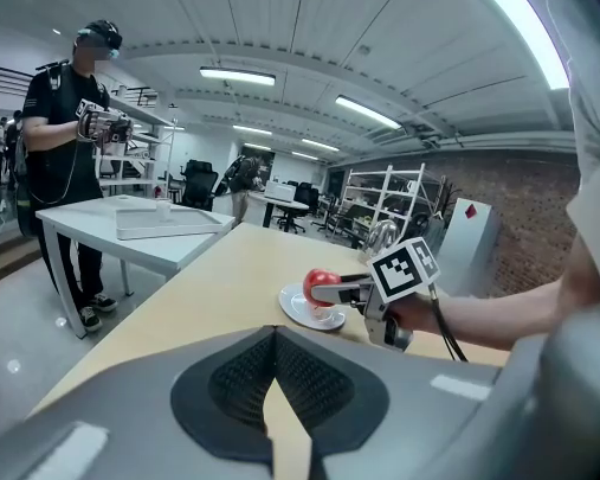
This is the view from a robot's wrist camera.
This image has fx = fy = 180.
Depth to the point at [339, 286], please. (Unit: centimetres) 28.7 cm.
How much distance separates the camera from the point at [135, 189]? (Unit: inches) 123.3 in.
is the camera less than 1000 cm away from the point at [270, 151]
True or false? True.
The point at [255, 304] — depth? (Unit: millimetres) 348 mm.
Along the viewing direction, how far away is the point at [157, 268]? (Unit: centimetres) 37.9 cm.
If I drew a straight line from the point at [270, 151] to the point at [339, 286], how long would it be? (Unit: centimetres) 583.1 cm.
